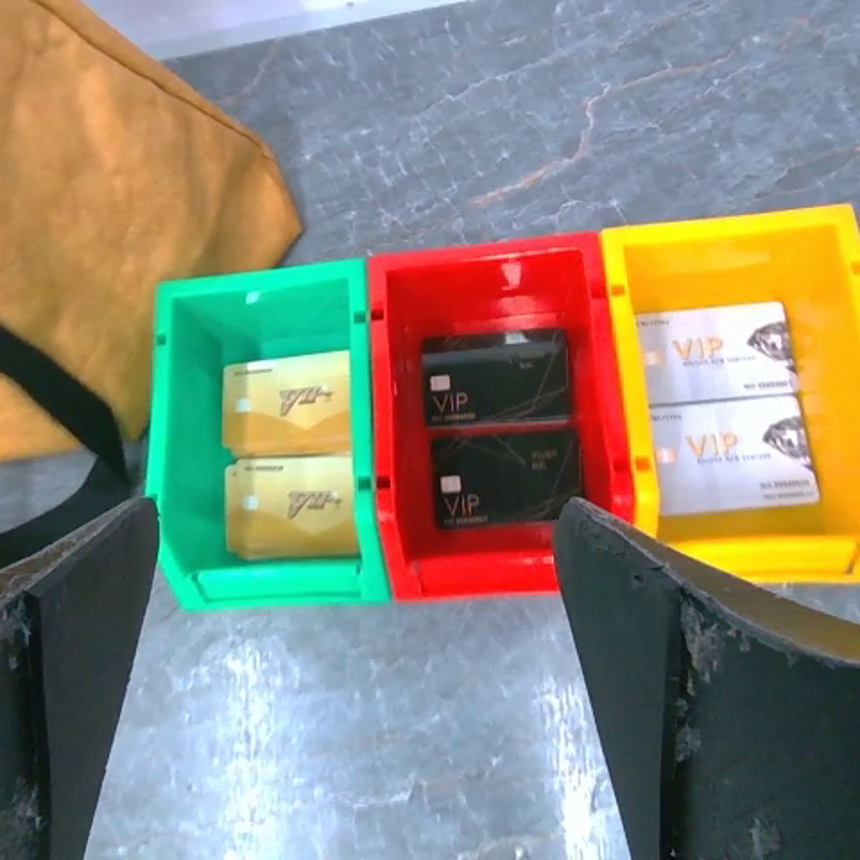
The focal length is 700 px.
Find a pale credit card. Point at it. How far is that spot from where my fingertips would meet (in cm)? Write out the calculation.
Where the fingertips would meet: at (352, 515), depth ≈ 14.9 cm
Pale credit card: at (733, 455), depth ≈ 38.3 cm
Forward = object depth − fingertip depth = 38.3 − 14.9 = 23.4 cm
Right of the fingertips ≈ 20.6 cm
Down from the fingertips ≈ -0.5 cm
Straight-line distance = √(forward² + right² + down²) = √(23.4² + 20.6² + (-0.5)²) = 31.2 cm
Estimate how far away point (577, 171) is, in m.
0.455
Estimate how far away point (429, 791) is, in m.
0.379
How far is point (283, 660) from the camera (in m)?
0.410
